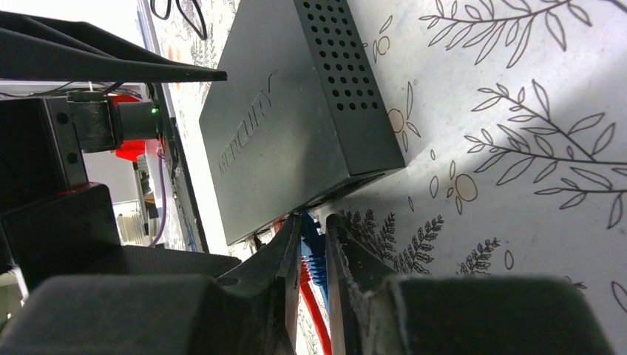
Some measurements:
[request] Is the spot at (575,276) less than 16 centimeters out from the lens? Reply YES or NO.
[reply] YES
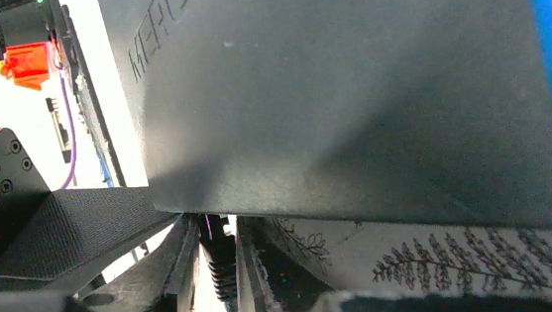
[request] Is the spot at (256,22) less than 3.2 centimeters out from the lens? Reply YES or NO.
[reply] NO
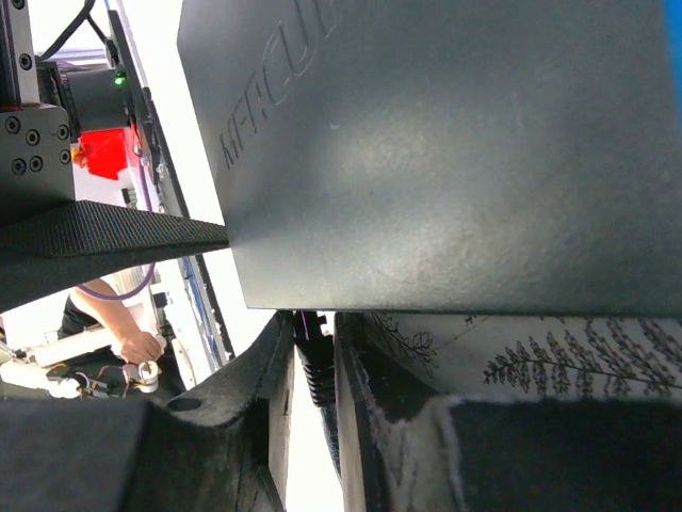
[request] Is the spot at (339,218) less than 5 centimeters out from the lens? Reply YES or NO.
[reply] NO
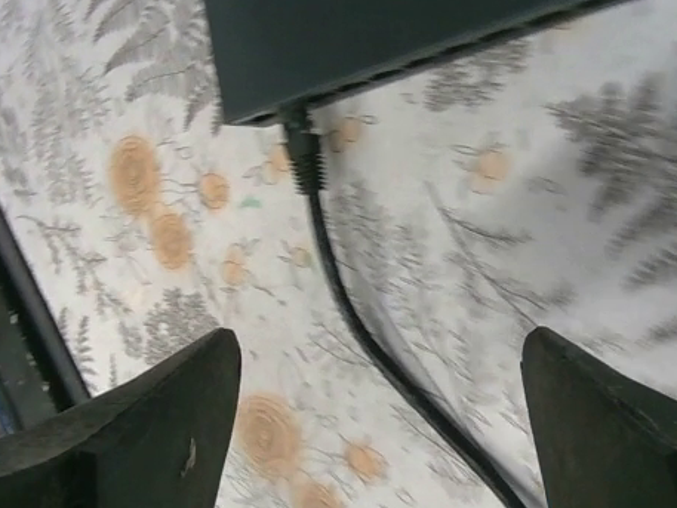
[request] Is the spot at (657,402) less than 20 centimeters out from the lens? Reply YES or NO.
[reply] YES
